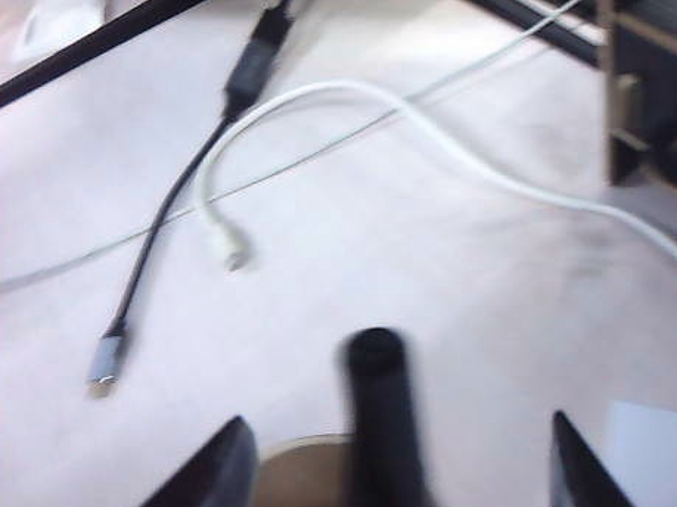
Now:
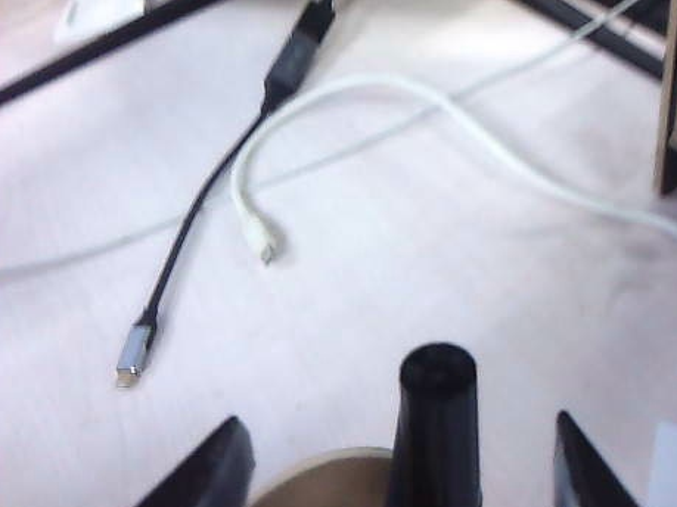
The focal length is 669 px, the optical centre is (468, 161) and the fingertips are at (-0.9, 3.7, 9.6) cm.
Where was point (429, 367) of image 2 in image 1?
[367, 349]
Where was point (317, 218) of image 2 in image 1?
[281, 223]
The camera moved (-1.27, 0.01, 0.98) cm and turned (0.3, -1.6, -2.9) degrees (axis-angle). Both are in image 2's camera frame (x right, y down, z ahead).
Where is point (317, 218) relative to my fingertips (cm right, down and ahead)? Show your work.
Same point in image 1: (281, 223)
Lens distortion: small
Without the rotation = (281, 223) rotated by (-0.3, 1.6, 2.9) degrees = (298, 217)
Disparity in x = 298 − 317 = -19 px
Pixels from centre = 298 − 468 = -170 px
Depth = (focal length × move right − pixels from centre × move ahead) / disparity = (669 × (-1.27) − (-170) × 0.98) / (-19) = (-849.63 − (-166.6)) / (-19) = -683.03 / (-19) = 35.9 cm
Right of the camera = (x − centre x) × depth / focal length = (317 − 468) × 35.9 / 669 = -8.1 cm
Down from the camera = (y − centre y) × depth / focal length = (218 − 161) × 35.9 / 669 = 3.1 cm
Offset = (right, down, depth) − fingertips = (-8.1, 3.1, 35.9) − (-0.9, 3.7, 9.6) = (-7.2, -0.6, 26.3) cm
Between the fingers? no
